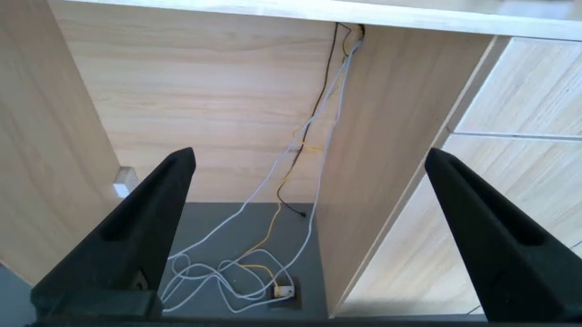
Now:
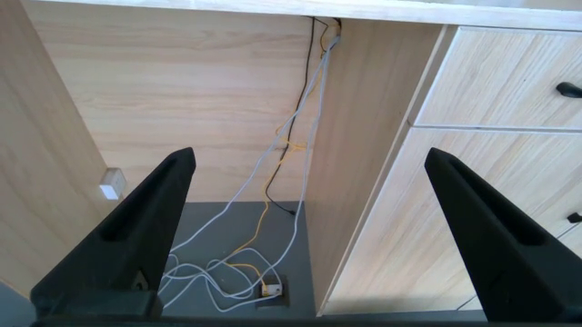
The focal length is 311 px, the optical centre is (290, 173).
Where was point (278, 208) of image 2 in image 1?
[290, 210]
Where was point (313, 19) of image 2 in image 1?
[337, 24]
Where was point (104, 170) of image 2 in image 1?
[117, 168]
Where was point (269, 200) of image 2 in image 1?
[281, 201]
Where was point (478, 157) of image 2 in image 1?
[511, 165]
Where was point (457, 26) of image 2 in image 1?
[511, 37]
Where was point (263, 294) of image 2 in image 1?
[275, 296]
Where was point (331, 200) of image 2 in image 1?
[349, 203]
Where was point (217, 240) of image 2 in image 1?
[229, 240]
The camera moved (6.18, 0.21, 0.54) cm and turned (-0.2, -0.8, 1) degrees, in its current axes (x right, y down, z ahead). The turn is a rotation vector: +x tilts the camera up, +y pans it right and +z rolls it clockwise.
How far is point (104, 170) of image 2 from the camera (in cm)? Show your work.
In image 1: (117, 168)
Lens distortion: small
Without the rotation = (117, 168) rotated by (0.2, 0.8, -1) degrees = (123, 170)
Parallax in x = 123 - 104 = 19 px
Pixels from centre = 123 - 290 = -167 px
Depth = (focal length * move right - pixels from centre * move ahead) / parallax = (311 * 6.18 - (-167) * 0.54) / 19 = (1921.98 - (-90.18)) / 19 = 2012.16 / 19 = 105.9 cm
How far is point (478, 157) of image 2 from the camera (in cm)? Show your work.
In image 1: (511, 165)
Lens distortion: small
Without the rotation = (511, 165) rotated by (0.2, 0.8, -1) degrees = (517, 160)
Parallax in x = 517 - 478 = 39 px
Pixels from centre = 517 - 290 = 227 px
Depth = (focal length * move right - pixels from centre * move ahead) / parallax = (311 * 6.18 - 227 * 0.54) / 39 = (1921.98 - 122.58) / 39 = 1799.4 / 39 = 46.1 cm
